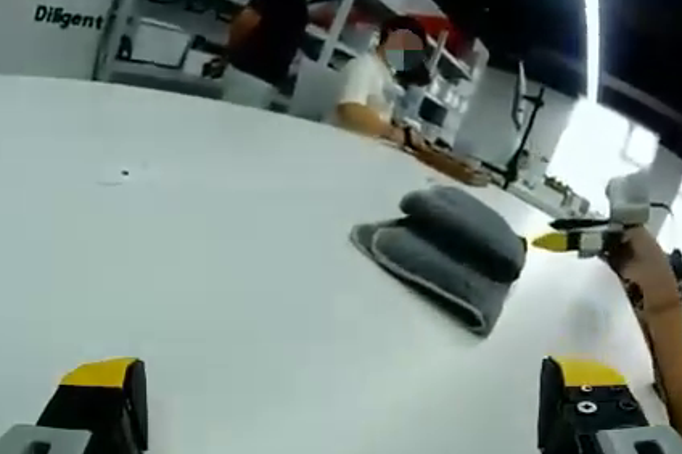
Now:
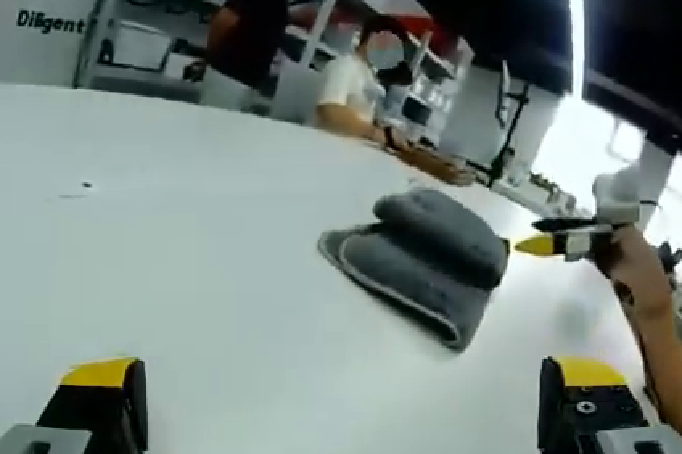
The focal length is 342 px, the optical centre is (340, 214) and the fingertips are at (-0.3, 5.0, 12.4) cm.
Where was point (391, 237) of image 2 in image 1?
[416, 231]
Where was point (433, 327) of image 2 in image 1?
[460, 314]
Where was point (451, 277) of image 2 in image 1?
[474, 270]
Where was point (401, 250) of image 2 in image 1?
[426, 243]
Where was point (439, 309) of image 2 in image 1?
[466, 298]
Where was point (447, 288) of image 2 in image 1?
[472, 280]
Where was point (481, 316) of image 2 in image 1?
[501, 308]
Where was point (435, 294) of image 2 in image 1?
[461, 285]
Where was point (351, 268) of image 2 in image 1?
[383, 258]
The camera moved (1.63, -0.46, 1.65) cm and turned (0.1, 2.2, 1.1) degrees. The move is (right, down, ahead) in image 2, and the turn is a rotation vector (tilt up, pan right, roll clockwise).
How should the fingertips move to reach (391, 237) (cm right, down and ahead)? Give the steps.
Match in image 1: (416, 231)
Lens distortion: small
Without the rotation = (416, 231) rotated by (-0.1, -2.2, -1.1) degrees = (403, 230)
Disparity in x = 403 − 391 = 12 px
Pixels from centre = 403 − 340 = 63 px
Depth = (focal length × move right − pixels from centre × move ahead) / disparity = (342 × 1.63 − 63 × 1.65) / 12 = (557.46 − 103.95) / 12 = 453.51 / 12 = 37.8 cm
Right of the camera = (x − centre x) × depth / focal length = (391 − 340) × 37.8 / 342 = 5.6 cm
Down from the camera = (y − centre y) × depth / focal length = (237 − 214) × 37.8 / 342 = 2.5 cm
Offset = (right, down, depth) − fingertips = (5.6, 2.5, 37.8) − (-0.3, 5.0, 12.4) = (5.9, -2.5, 25.4) cm
Would the fingertips close on that exact spot? no
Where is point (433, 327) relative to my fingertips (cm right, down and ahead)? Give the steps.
Match in image 1: (460, 314)
Lens distortion: too large to triangulate
Depth ≈ 27.3 cm
Right of the camera ≈ 7.9 cm
Down from the camera ≈ 9.7 cm
Offset = (right, down, depth) − fingertips = (7.9, 9.7, 27.3) − (-0.3, 5.0, 12.4) = (8.2, 4.7, 14.9) cm
Would the fingertips close on that exact spot? no
